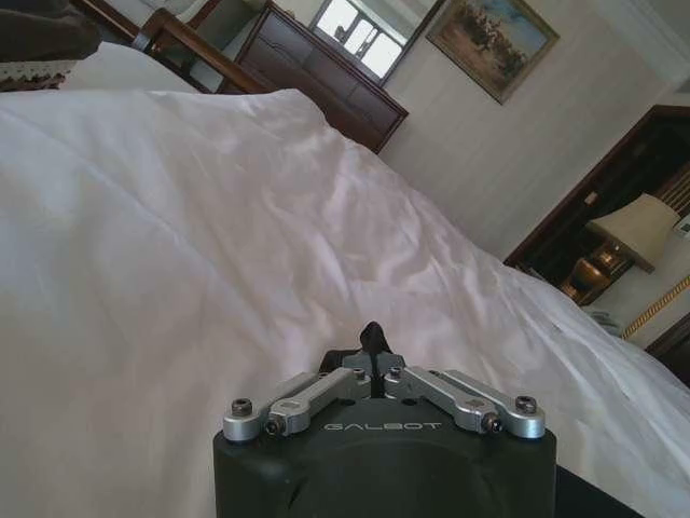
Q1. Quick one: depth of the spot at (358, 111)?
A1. 2934 millimetres.

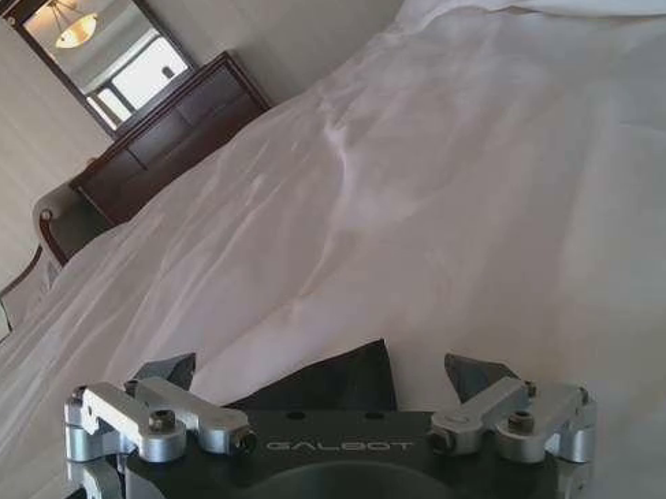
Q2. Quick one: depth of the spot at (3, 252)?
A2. 3450 millimetres.

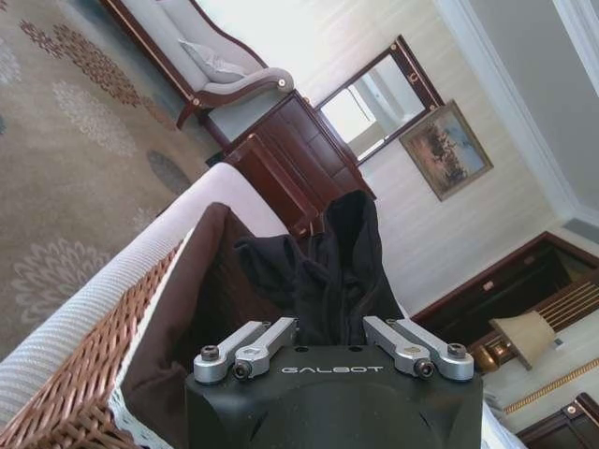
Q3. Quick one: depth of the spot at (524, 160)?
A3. 3638 millimetres.

